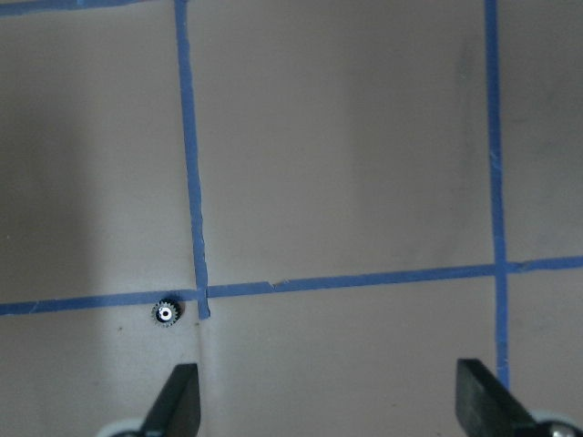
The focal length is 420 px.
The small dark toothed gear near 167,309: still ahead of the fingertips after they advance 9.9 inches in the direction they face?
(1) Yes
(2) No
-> (2) No
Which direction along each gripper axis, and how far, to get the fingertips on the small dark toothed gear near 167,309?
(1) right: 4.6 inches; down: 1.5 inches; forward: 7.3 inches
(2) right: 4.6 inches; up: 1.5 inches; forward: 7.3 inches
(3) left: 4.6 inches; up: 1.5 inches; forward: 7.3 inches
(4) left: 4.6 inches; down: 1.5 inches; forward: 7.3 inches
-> (4) left: 4.6 inches; down: 1.5 inches; forward: 7.3 inches
